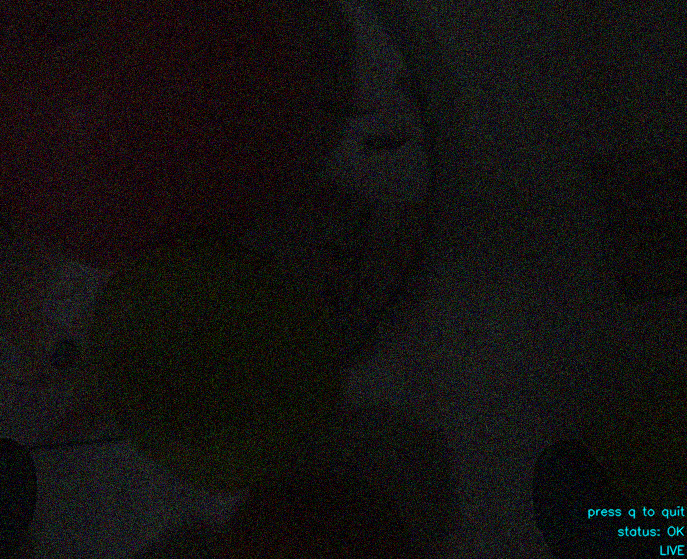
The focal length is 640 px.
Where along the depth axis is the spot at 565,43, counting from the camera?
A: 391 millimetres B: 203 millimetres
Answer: B
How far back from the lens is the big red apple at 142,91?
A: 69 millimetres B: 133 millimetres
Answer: B
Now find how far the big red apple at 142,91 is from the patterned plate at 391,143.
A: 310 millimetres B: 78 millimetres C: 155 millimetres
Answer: B
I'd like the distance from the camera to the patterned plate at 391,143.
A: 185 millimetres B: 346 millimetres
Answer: A
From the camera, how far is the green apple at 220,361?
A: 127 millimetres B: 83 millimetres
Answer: A
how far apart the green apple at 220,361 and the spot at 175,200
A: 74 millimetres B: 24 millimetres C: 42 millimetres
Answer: C
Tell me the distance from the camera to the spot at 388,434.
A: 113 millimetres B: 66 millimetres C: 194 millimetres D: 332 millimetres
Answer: C
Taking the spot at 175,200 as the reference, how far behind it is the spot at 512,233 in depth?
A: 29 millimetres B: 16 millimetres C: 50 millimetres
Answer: C
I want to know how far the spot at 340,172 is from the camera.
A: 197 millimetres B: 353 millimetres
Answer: A
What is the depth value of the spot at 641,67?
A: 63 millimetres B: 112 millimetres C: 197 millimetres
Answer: C
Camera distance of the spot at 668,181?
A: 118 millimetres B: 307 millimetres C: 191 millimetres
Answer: C
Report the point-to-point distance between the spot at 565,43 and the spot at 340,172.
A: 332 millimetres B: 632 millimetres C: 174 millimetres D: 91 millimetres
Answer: D
